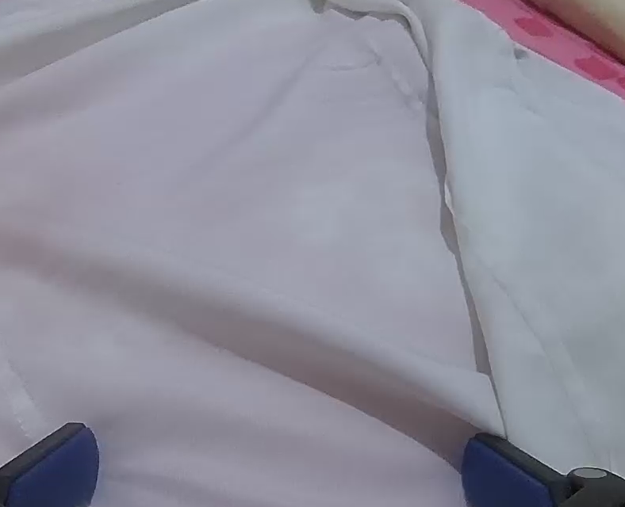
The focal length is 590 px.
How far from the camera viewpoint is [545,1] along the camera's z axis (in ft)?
1.75

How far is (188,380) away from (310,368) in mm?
34

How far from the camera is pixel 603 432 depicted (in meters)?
0.15

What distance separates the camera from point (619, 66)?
1.466ft

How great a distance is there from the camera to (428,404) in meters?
0.15

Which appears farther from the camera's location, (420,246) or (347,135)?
(347,135)

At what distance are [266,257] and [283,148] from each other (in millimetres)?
69

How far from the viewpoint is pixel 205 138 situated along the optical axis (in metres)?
0.25

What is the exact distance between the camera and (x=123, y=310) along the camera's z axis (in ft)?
0.57

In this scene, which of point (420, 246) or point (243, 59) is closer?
point (420, 246)

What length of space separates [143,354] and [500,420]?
0.10 m

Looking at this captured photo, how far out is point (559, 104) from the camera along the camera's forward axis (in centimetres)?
30.6

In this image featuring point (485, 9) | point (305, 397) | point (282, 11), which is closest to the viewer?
point (305, 397)

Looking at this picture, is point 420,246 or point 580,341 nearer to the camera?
point 580,341

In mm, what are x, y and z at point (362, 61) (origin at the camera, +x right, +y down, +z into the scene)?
(28, -108, 323)

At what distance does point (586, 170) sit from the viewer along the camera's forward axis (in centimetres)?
25.0

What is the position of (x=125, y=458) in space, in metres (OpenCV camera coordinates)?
(-0.047, 0.051, 0.138)

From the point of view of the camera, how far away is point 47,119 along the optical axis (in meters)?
0.26

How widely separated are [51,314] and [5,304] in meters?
0.02

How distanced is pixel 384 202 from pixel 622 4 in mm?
414

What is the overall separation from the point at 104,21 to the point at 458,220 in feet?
0.80

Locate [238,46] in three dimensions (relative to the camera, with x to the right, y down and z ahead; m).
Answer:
(-0.041, -0.119, 0.325)

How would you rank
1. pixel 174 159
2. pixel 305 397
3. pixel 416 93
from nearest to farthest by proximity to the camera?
pixel 305 397 → pixel 174 159 → pixel 416 93
